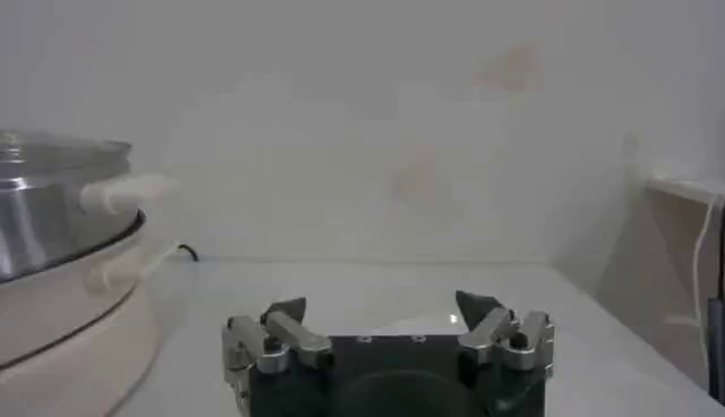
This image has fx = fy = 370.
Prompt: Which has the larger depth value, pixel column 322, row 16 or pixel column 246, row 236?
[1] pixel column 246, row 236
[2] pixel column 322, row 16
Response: 1

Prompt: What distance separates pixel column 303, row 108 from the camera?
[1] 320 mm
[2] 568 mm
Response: 2

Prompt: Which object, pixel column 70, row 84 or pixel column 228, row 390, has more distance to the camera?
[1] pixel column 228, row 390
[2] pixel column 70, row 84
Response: 2

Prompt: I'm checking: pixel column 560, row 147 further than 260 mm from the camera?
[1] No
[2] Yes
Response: 2

